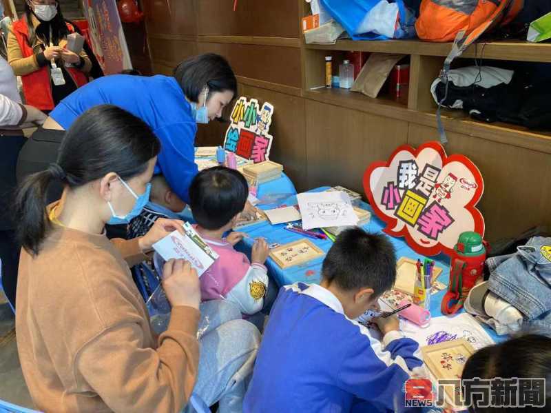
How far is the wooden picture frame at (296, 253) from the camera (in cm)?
177.1
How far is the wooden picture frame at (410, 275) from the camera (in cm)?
159.1
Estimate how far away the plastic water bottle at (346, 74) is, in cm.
226.8
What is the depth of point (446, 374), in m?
1.194
